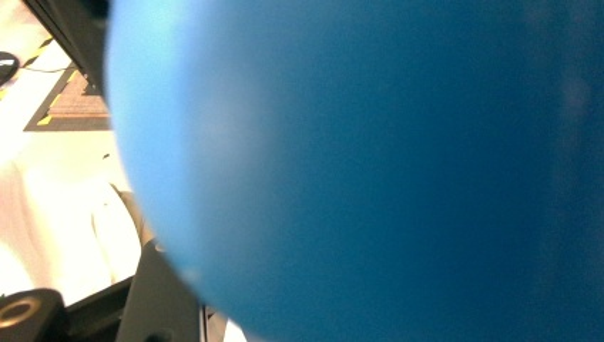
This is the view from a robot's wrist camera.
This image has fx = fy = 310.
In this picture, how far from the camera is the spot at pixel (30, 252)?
33.0 cm

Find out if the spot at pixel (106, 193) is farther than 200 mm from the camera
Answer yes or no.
yes

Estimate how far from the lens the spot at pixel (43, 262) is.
32.5 cm

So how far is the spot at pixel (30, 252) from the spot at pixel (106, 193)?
10.8 cm

